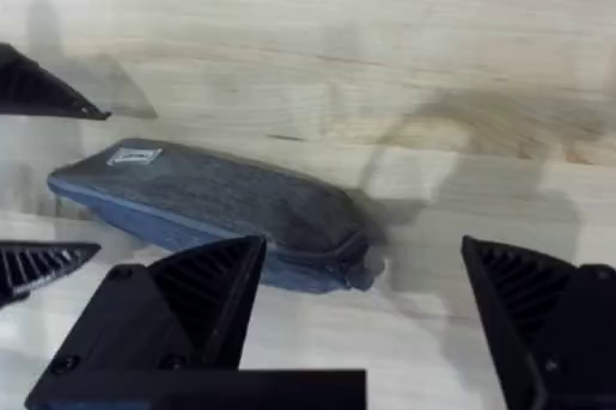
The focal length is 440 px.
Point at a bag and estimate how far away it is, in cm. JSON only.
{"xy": [217, 215], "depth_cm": 29.4}
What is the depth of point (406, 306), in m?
0.360
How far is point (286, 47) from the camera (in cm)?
34.9
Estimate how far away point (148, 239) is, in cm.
32.7
